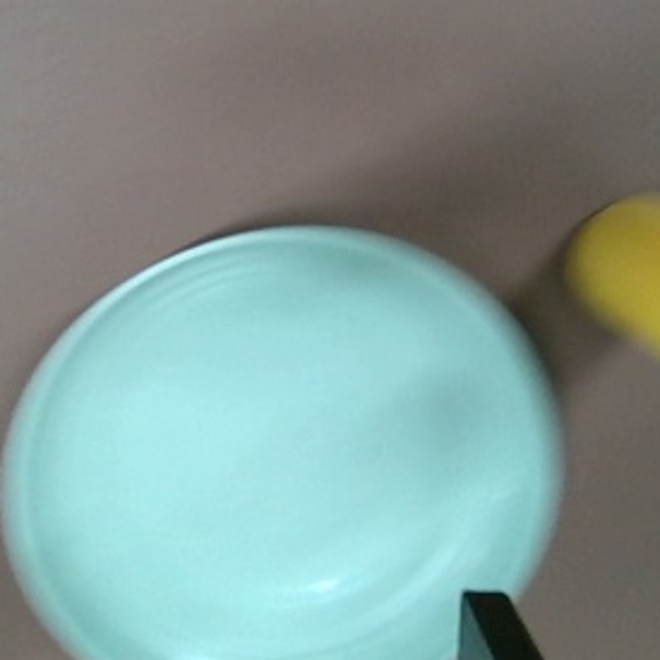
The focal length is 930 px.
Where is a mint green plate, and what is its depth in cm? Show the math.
Position in the image: (286, 442)
Edge pixels: (3, 476), (558, 476)
Apparent span = 558 − 3 = 555 px
True span ≈ 20.3 cm
Distance = focal length × true span / apparent span = 930 × 20.3 / 555 = 34.0 cm
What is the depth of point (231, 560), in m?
0.368
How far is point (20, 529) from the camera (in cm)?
33.5
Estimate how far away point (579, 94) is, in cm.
33.7
